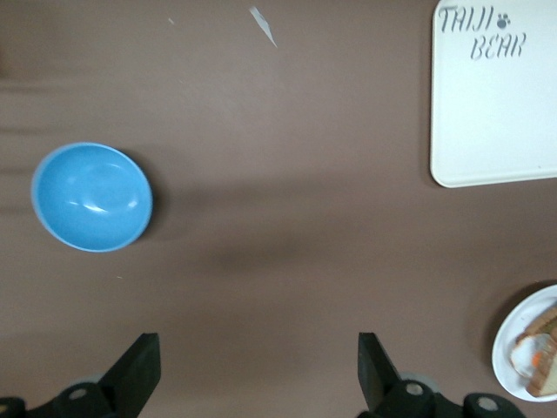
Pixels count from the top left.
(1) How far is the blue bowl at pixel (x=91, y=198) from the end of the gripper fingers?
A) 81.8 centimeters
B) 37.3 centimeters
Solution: B
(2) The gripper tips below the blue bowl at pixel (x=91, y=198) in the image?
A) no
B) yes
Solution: B
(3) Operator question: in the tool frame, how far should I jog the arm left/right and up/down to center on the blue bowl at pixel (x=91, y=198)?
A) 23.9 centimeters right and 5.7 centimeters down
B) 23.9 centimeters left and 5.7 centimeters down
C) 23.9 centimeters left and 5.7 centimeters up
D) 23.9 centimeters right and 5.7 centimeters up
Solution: C
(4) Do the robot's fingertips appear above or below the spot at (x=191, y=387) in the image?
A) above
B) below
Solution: A
